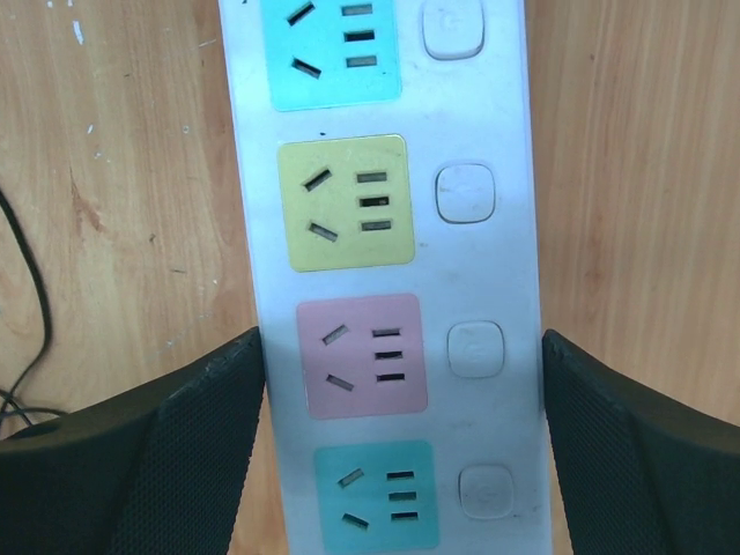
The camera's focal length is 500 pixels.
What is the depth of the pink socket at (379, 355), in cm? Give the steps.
Actual size ≈ 3.3 cm
Opposite edges: (302, 361), (422, 352)
Size in the image = √((422 − 302)² + (361 − 352)²) = 120 px
Depth = focal length × actual size / size in the image = 500 × 3.3 / 120 = 13.8 cm
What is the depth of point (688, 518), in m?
0.06
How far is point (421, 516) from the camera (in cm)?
14.2
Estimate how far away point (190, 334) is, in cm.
24.1
